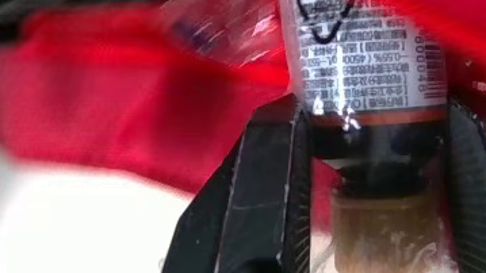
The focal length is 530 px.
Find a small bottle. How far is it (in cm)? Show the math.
Position in the image: (368, 72)
Opposite edges: (313, 121), (445, 97)
Apparent size = sqrt((445 - 313)^2 + (121 - 97)^2) = 134 px
True size: about 2.1 cm
Depth = focal length * true size / apparent size = 530 * 2.1 / 134 = 8.3 cm
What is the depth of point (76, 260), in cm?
17.1
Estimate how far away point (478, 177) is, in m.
0.07
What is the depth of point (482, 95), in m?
0.09
